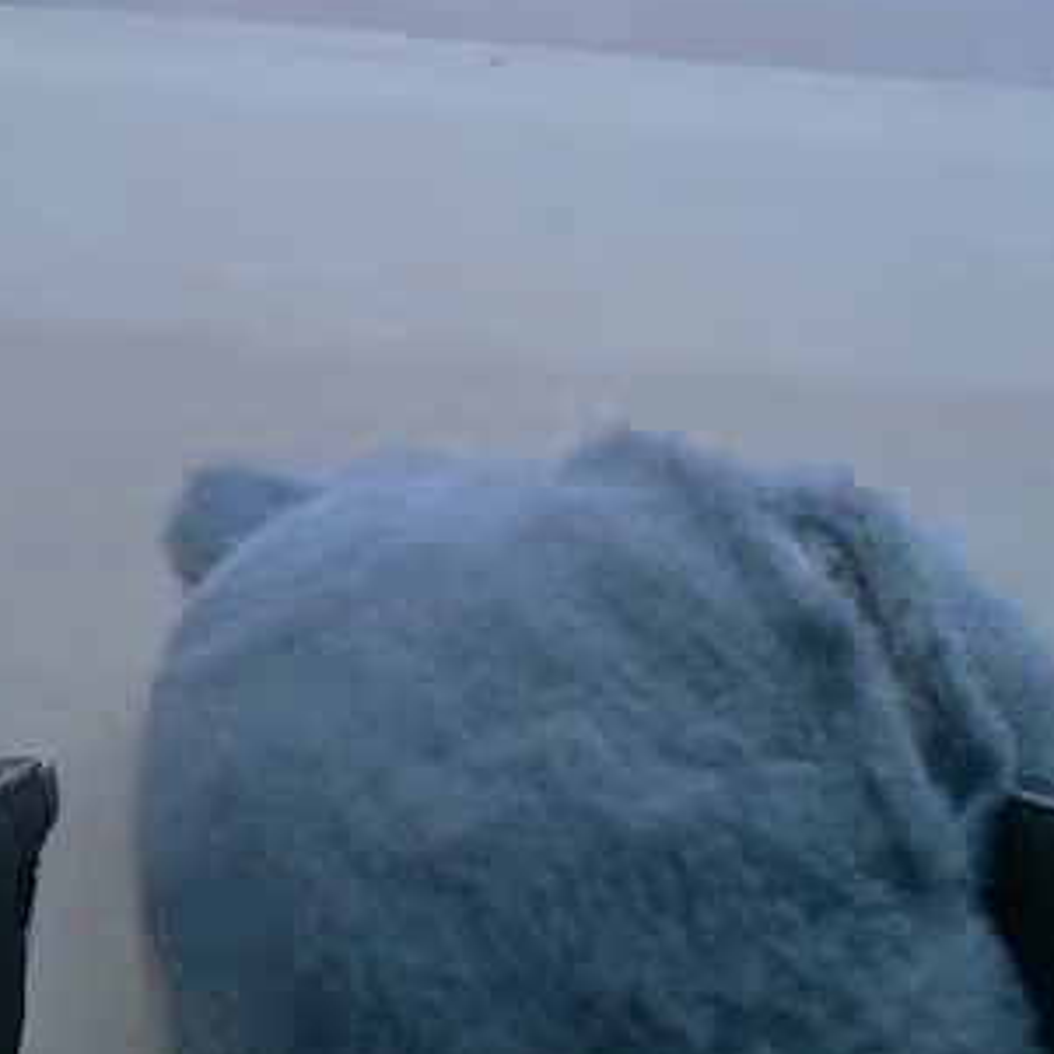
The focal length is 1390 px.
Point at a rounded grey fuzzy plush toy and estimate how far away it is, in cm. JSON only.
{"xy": [586, 884], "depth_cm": 8.0}
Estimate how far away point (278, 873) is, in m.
0.09
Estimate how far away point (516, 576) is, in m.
0.09
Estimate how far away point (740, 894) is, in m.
0.08
